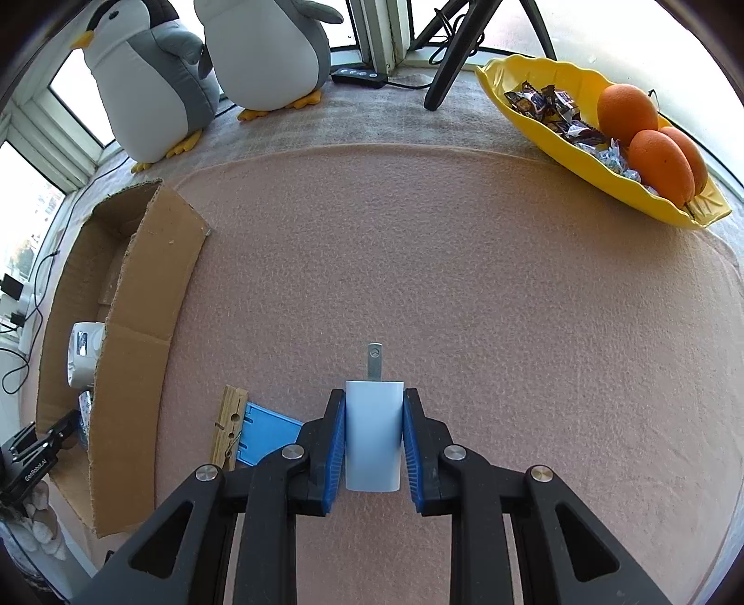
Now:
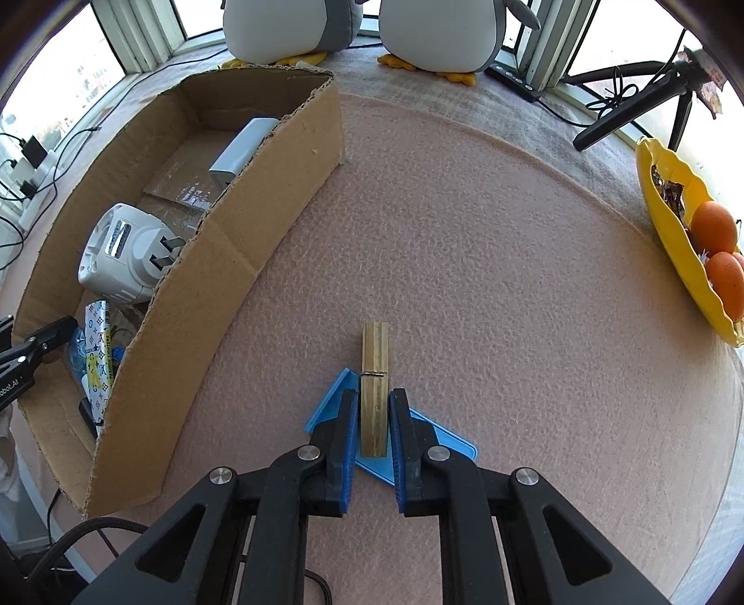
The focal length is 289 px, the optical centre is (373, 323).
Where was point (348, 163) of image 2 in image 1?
[214, 232]
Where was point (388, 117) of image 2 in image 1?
[242, 174]
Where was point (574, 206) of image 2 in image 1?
[421, 170]
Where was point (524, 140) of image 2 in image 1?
[364, 132]
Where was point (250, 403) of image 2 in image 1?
[187, 435]
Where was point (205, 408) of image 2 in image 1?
[165, 447]
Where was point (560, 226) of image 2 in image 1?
[401, 198]
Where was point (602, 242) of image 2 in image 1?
[462, 190]
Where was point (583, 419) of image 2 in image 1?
[472, 384]
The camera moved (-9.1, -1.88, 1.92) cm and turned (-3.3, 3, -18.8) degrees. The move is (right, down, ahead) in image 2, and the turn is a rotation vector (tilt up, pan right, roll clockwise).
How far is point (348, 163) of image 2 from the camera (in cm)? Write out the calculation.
Match in image 1: (214, 232)
Lens distortion: too large to triangulate
Estimated depth: about 17.0 cm
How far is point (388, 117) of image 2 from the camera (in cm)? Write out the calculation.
Match in image 1: (242, 174)
Lens distortion: too large to triangulate
Estimated depth: about 18.4 cm
